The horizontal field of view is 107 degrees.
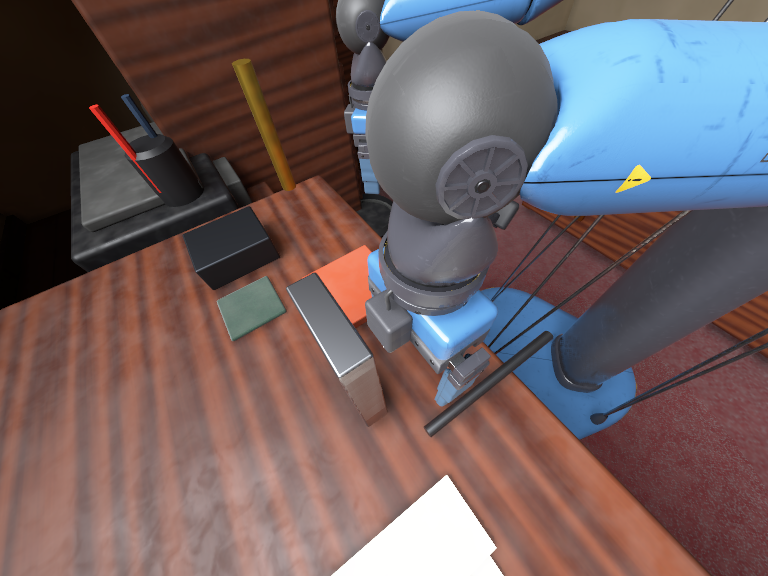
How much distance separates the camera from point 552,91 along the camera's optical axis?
3.78 inches

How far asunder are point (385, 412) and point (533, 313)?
0.83 meters

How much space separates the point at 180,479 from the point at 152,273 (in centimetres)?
40.9

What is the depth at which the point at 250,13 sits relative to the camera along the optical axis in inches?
27.70

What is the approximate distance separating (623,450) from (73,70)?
127.48 inches

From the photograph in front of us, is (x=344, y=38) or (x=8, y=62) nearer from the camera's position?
(x=344, y=38)

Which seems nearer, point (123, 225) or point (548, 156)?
point (548, 156)

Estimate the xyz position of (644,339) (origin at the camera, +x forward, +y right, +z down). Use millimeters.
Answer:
(595, 540, 107)

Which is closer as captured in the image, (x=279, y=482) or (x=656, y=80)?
(x=656, y=80)

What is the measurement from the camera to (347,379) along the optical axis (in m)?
0.23

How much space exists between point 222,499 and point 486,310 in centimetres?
40.3

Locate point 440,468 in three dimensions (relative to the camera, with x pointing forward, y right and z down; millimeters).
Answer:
(361, 71, 227)

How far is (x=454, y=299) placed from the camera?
16.5 cm

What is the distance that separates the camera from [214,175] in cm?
76.5

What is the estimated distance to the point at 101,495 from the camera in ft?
1.21

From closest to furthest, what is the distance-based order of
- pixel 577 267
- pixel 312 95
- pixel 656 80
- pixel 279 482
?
pixel 656 80
pixel 279 482
pixel 312 95
pixel 577 267

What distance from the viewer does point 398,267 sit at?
160 mm

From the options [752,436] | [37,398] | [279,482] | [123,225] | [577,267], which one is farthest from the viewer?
[577,267]

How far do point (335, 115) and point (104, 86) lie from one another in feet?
6.04

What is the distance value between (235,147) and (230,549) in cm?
95.4

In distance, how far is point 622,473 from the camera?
94.3 centimetres

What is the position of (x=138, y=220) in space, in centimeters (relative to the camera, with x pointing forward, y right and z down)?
(67.5, -57.7, -15.9)

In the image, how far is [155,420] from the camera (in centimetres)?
41.7
